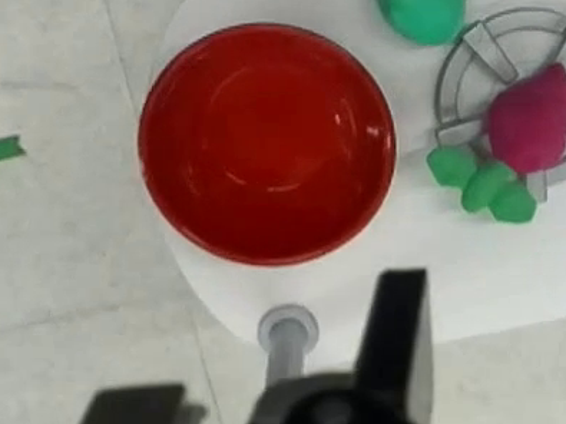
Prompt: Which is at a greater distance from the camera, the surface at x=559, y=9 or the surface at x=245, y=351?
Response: the surface at x=245, y=351

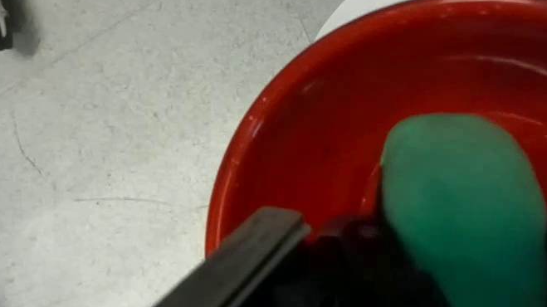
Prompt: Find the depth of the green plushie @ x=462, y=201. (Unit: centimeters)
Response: 13.4 centimetres

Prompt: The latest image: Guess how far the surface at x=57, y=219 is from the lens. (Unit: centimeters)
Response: 93.3 centimetres

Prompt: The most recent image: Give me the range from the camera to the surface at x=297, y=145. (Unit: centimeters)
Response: 20.3 centimetres

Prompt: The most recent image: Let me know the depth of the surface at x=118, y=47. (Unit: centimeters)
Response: 84.5 centimetres

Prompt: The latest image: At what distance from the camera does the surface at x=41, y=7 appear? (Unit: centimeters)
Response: 89.1 centimetres

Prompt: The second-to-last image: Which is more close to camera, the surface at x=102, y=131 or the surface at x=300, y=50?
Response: the surface at x=300, y=50

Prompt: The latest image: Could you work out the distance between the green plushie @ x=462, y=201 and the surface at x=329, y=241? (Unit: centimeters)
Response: 3.4 centimetres

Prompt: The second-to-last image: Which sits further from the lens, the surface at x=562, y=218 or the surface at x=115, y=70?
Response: the surface at x=115, y=70

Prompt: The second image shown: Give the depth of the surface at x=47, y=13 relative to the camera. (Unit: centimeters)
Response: 88.8 centimetres

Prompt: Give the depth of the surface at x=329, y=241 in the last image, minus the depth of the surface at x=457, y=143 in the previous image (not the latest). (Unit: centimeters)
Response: -63.5 centimetres

